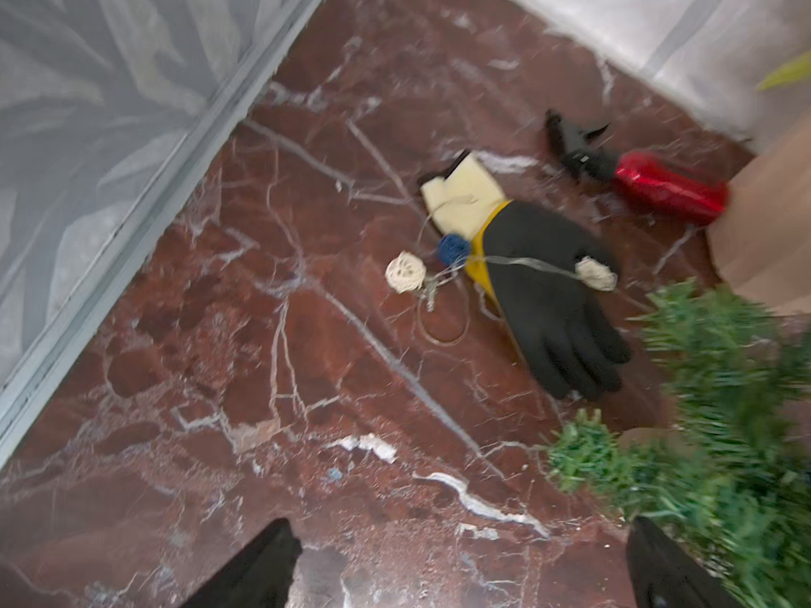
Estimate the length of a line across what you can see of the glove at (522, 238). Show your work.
Physical size ≈ 24.4 cm
Endpoints: (468, 155), (619, 387)
Size in the image = √((619 - 468)² + (387 - 155)²) = 277 px
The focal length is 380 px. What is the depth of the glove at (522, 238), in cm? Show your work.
Depth = focal length · physical size / size in the image = 380 · 24.4 / 277 = 33.5 cm
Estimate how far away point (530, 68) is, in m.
0.410
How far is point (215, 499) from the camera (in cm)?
27.2
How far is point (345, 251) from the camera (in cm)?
32.7
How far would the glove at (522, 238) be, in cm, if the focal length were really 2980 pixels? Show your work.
Depth = focal length · physical size / size in the image = 2980 · 24.4 / 277 = 262.5 cm
